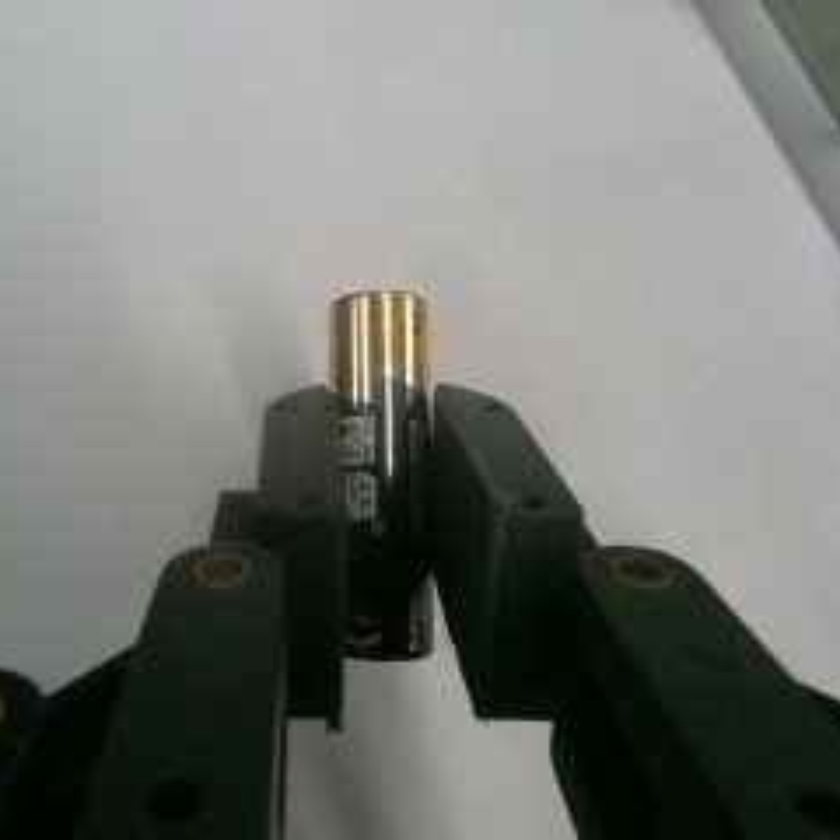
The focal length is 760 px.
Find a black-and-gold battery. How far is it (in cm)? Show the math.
Pixel: (379, 320)
Opposite edges: (379, 292), (379, 659)
Apparent size = 659 - 292 = 367 px
Actual size ~ 4.7 cm
Distance from the camera = focal length * actual size / apparent size = 760 * 4.7 / 367 = 9.7 cm
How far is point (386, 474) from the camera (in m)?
0.099
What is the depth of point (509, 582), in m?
0.075
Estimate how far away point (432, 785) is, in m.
0.133
